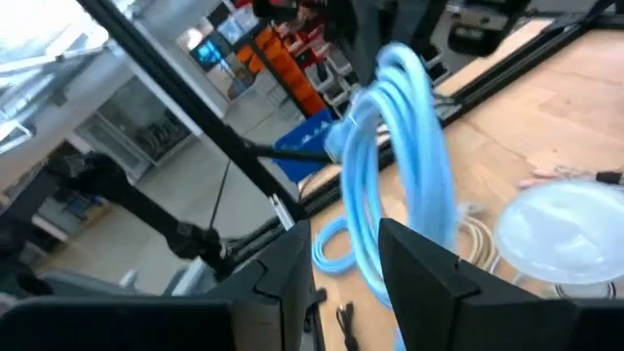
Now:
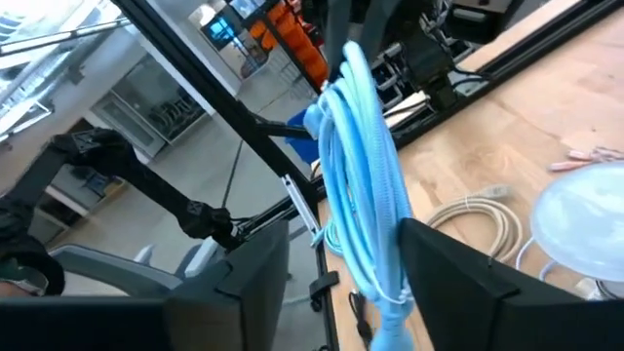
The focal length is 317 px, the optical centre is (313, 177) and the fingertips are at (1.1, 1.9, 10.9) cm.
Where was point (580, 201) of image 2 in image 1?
[541, 213]
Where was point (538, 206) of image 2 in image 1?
[502, 218]
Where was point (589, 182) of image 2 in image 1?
[548, 197]
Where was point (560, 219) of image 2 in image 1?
[523, 231]
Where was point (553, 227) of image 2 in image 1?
[516, 238]
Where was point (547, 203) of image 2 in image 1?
[510, 216]
